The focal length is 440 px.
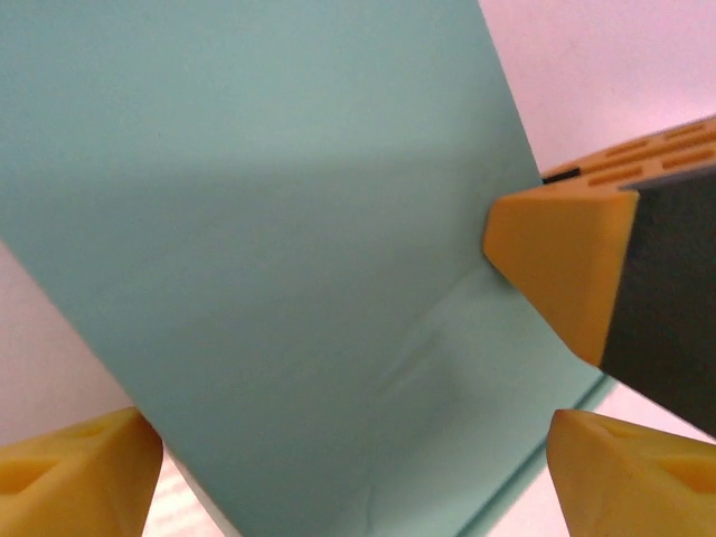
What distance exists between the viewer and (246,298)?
0.082 meters

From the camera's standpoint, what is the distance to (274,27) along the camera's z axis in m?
0.077

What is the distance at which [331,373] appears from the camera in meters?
0.091

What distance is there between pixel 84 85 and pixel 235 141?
0.95 inches

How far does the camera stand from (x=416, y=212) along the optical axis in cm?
9.5

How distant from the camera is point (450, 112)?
9.5cm

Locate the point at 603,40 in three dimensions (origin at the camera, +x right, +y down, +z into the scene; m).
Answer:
(0.102, -0.093, 0.178)

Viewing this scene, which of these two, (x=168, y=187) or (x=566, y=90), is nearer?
(x=168, y=187)

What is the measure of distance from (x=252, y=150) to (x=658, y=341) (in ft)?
0.240

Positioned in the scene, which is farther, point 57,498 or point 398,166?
point 398,166

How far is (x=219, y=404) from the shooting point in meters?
0.081

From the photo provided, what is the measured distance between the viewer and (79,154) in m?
0.068

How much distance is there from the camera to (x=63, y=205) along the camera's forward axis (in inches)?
2.66

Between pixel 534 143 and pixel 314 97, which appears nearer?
pixel 314 97

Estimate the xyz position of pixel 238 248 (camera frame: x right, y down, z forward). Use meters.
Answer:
(-0.021, -0.004, 0.080)

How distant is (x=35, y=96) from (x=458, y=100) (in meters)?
0.078

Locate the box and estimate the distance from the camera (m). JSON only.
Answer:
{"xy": [280, 224], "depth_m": 0.083}
